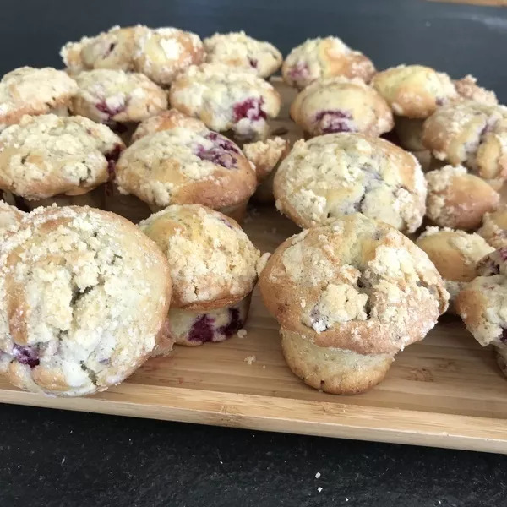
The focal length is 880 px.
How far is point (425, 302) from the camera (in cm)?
30.1
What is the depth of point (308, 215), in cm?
35.6
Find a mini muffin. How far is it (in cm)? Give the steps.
Position in the image: (351, 301)
Edge pixels: (283, 348), (420, 250)
Apparent size = √((420 − 283)² + (348 − 250)²) = 168 px
Physical size ≈ 5.8 cm
Distance = focal length × physical size / apparent size = 880 × 5.8 / 168 = 30.4 cm
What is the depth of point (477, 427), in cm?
29.3
